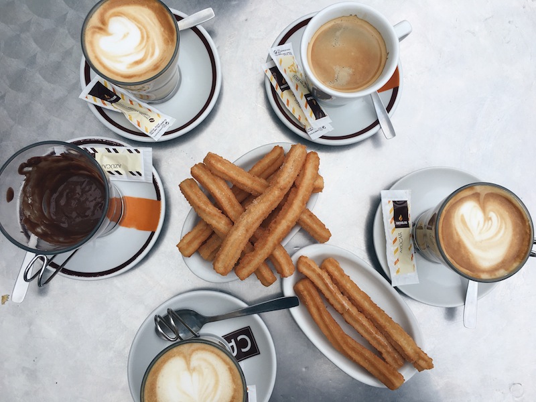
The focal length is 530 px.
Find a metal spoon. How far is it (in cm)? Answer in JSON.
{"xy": [200, 320], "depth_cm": 53.2}
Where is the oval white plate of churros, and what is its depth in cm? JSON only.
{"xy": [372, 291], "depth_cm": 55.4}
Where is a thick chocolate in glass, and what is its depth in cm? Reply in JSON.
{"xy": [61, 197], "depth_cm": 52.0}
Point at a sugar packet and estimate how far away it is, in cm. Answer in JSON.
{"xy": [398, 236], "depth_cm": 54.1}
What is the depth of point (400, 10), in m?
0.612
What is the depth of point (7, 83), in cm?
60.0
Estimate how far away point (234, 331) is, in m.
0.538
